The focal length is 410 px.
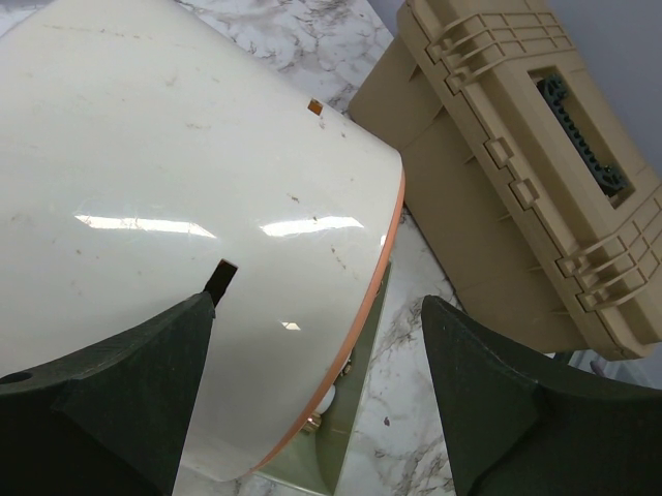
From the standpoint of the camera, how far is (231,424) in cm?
16.6

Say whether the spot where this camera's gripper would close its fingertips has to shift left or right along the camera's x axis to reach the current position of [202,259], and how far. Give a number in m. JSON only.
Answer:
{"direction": "left", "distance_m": 0.043}

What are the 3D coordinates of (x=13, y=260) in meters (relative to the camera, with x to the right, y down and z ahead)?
(-0.103, 0.003, 0.129)

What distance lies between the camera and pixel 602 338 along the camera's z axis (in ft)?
1.309

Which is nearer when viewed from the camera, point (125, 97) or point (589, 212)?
point (125, 97)

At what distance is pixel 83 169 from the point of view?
0.141 meters

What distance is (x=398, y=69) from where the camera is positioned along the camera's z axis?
484 millimetres

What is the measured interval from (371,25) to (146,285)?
70.0 cm

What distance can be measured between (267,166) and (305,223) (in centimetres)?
2.9

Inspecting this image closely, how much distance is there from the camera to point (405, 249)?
1.797 ft

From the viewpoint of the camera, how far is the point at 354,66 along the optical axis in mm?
632

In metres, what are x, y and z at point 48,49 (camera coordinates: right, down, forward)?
(-0.106, -0.075, 0.148)

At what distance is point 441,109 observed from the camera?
457 mm

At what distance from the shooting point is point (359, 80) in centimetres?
62.5

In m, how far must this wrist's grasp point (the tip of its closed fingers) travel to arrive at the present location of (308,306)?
0.018

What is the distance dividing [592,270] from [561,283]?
3.2cm

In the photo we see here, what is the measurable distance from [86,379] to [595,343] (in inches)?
18.17

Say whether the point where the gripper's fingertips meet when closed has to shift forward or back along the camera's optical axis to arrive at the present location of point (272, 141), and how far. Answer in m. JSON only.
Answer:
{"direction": "forward", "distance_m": 0.029}

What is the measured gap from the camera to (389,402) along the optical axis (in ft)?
1.484

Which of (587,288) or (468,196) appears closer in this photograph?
(587,288)

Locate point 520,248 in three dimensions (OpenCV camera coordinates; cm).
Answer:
(20.7, -0.5, 44.9)

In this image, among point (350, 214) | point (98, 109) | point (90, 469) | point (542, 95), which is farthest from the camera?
point (542, 95)

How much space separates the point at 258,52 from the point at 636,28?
19.67 inches

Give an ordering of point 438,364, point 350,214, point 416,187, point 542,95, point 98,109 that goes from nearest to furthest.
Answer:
point 438,364 < point 98,109 < point 350,214 < point 542,95 < point 416,187

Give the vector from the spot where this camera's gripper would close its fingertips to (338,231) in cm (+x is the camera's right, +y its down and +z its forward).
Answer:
(0.9, -2.8, 2.7)

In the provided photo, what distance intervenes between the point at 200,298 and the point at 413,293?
416mm

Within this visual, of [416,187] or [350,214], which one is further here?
[416,187]
